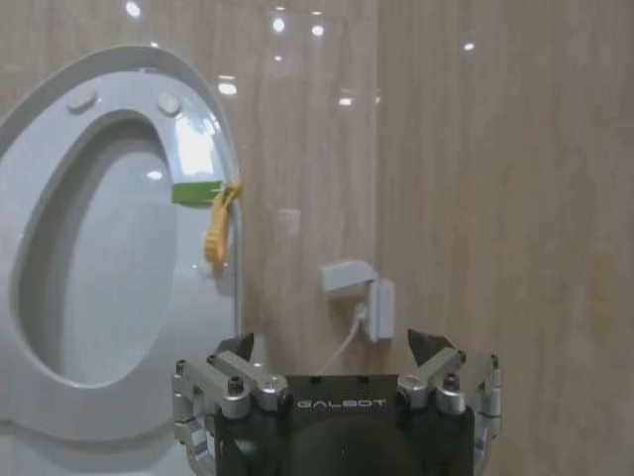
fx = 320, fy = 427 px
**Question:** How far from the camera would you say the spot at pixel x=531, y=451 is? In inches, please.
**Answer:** Estimated at 9.9 inches.

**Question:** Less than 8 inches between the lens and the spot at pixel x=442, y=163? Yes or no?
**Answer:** no

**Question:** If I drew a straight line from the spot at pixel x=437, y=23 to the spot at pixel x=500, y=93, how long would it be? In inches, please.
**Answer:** roughly 7.9 inches

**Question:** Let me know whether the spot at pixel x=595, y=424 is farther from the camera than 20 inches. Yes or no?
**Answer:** no

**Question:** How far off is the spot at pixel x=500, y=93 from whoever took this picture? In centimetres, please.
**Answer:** The camera is 31.0 centimetres from the spot at pixel x=500, y=93.

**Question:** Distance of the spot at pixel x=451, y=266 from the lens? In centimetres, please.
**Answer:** Somewhere near 39.6 centimetres.

